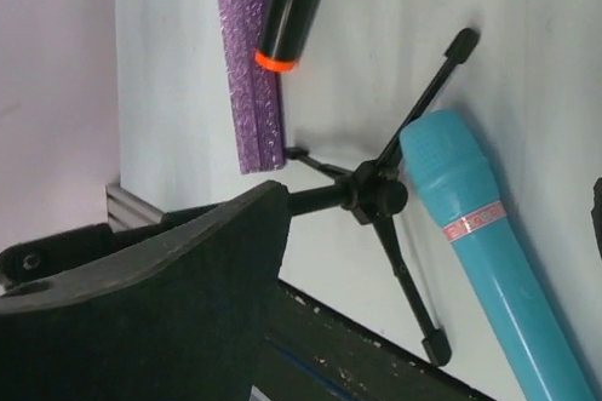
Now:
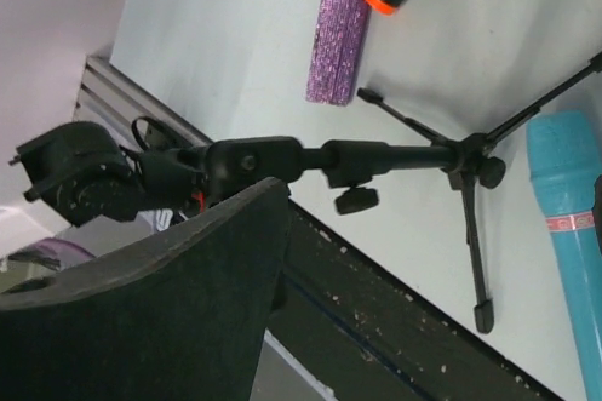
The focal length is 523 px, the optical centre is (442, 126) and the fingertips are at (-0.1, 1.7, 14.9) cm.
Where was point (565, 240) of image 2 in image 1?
[465, 247]
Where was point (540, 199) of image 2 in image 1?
[430, 209]
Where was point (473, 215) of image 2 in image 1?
[396, 246]
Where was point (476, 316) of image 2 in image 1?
[426, 349]
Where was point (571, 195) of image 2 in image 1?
[456, 196]
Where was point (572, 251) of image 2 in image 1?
[475, 257]
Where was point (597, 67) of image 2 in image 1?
[459, 58]
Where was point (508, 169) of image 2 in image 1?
[408, 189]
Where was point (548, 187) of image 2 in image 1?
[433, 193]
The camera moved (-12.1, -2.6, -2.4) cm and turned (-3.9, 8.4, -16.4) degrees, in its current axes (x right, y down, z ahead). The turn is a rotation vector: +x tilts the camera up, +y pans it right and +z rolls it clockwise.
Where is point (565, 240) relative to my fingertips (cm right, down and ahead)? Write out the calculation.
Match in image 1: (465, 247)
Lens distortion: small
Without the rotation = (465, 247) rotated by (3.9, -8.4, 16.4) degrees = (359, 202)
Parallax in x = 359 - 565 = -206 px
Pixels from centre = 359 - 442 = -83 px
Depth = (focal length * move right - pixels from centre * move ahead) / parallax = (523 * (-12.1) - (-83) * (-2.4)) / (-206) = (-6328.3 - 199.2) / (-206) = -6527.5 / (-206) = 31.7 cm
Right of the camera = (x - centre x) * depth / focal length = (565 - 442) * 31.7 / 523 = 7.5 cm
Down from the camera = (y - centre y) * depth / focal length = (240 - 126) * 31.7 / 523 = 6.9 cm
From the fingertips = (right, down, depth) - fingertips = (7.5, 6.9, 31.7) - (-0.1, 1.7, 14.9) = (7.6, 5.2, 16.8) cm
Would closing now pinch that exact spot? no
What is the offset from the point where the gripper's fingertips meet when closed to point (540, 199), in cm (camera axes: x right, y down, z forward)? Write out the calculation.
Match in image 1: (430, 209)
Lens distortion: small
Without the rotation = (430, 209) rotated by (3.9, -8.4, 16.4) degrees = (336, 157)
Parallax in x = 336 - 540 = -204 px
Pixels from centre = 336 - 442 = -106 px
Depth = (focal length * move right - pixels from centre * move ahead) / parallax = (523 * (-12.1) - (-106) * (-2.4)) / (-204) = (-6328.3 - 254.4) / (-204) = -6582.7 / (-204) = 32.3 cm
Right of the camera = (x - centre x) * depth / focal length = (540 - 442) * 32.3 / 523 = 6.1 cm
Down from the camera = (y - centre y) * depth / focal length = (199 - 126) * 32.3 / 523 = 4.5 cm
From the fingertips = (right, down, depth) - fingertips = (6.1, 4.5, 32.3) - (-0.1, 1.7, 14.9) = (6.2, 2.8, 17.4) cm
Would closing now pinch that exact spot? no
